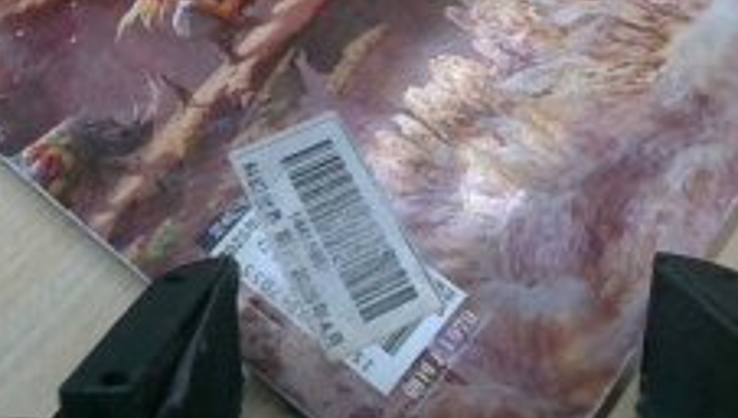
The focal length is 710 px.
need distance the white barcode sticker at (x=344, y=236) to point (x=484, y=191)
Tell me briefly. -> Straight line: 2.5 cm.
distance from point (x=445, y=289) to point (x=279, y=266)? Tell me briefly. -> Approximately 2.6 cm.
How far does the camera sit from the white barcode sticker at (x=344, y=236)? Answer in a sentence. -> Its depth is about 10.5 cm.
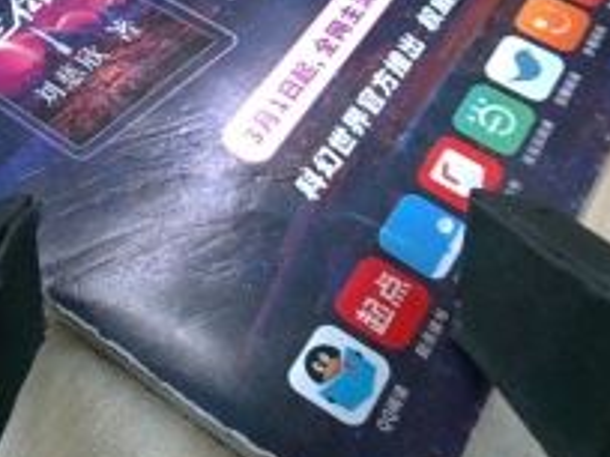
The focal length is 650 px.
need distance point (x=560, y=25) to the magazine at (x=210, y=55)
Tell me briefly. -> Straight line: 7.6 cm.
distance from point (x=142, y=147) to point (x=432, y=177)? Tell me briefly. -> Approximately 5.5 cm.
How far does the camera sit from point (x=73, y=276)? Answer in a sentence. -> Its depth is about 10.9 cm.
